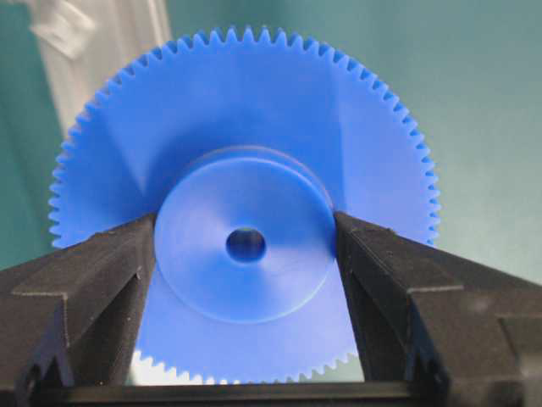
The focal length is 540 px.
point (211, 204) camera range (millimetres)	155
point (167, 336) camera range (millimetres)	189
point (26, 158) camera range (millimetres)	333
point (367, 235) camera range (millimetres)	136
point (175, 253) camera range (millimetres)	158
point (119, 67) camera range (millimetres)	303
